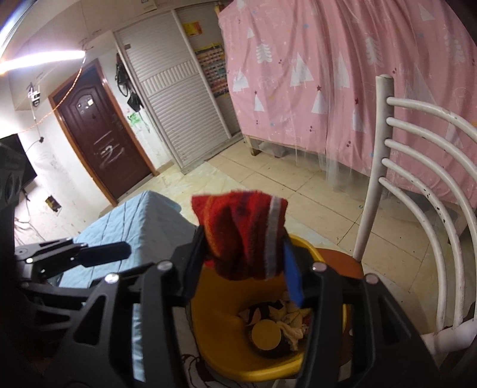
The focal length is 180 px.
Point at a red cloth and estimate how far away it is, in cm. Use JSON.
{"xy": [242, 224], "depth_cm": 10.2}
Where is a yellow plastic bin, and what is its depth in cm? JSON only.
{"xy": [219, 330], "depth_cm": 25.1}
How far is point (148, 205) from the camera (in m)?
0.310
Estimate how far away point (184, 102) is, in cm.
182.1
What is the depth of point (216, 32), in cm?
166.8
